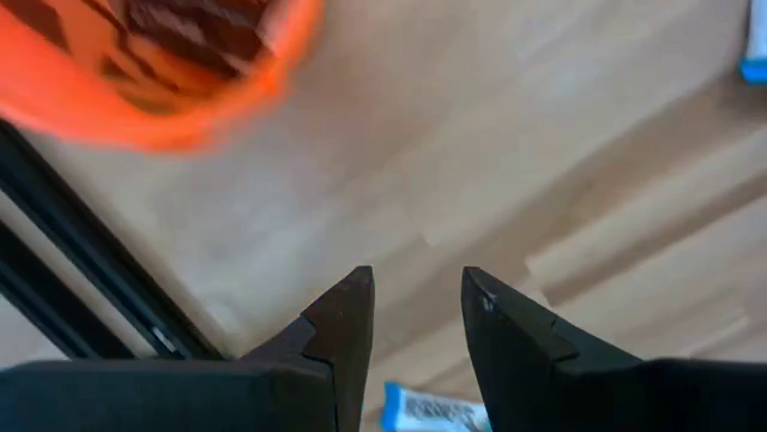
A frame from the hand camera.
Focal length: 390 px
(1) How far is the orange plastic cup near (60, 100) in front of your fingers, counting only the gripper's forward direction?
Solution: Around 52 millimeters
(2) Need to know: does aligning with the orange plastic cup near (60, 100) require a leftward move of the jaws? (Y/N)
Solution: Y
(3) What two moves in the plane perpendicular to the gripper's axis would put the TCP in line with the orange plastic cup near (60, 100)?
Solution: Left by 131 millimeters, up by 48 millimeters
